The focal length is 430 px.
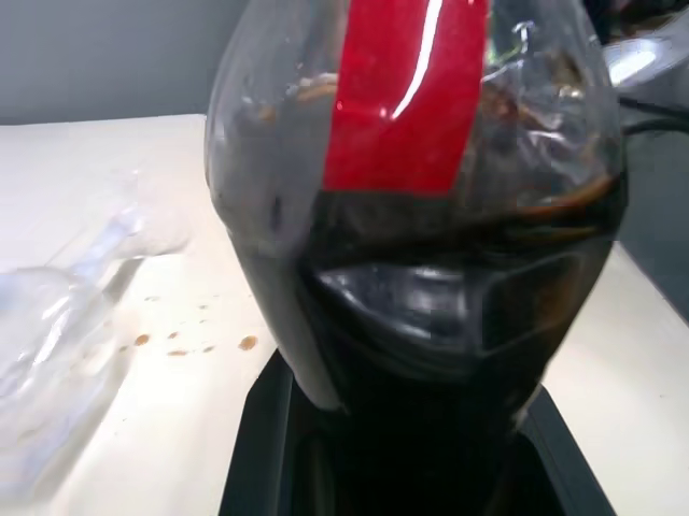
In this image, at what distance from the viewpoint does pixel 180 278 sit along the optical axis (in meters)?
0.292

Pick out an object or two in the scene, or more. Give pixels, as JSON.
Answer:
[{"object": "drink", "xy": [432, 312]}]

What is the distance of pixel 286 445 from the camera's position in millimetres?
61

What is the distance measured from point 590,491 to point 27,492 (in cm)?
22.0

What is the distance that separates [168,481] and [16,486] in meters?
0.067

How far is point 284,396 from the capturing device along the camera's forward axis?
70 millimetres

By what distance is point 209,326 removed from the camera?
0.251 metres

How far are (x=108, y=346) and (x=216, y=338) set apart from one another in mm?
64

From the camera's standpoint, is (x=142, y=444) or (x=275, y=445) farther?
(x=142, y=444)

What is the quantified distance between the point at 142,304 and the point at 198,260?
1.99 inches

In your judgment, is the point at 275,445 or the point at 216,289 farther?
the point at 216,289

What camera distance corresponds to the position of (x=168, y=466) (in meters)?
0.184

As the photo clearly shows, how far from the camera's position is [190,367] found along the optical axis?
0.227m

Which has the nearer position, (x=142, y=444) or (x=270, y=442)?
(x=270, y=442)

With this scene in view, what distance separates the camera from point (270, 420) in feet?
0.211

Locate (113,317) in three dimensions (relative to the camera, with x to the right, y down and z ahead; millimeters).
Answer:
(-146, 37, 263)

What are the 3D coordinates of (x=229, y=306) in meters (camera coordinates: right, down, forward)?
(-0.072, 0.030, 0.263)

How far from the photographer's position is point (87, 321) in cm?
25.4
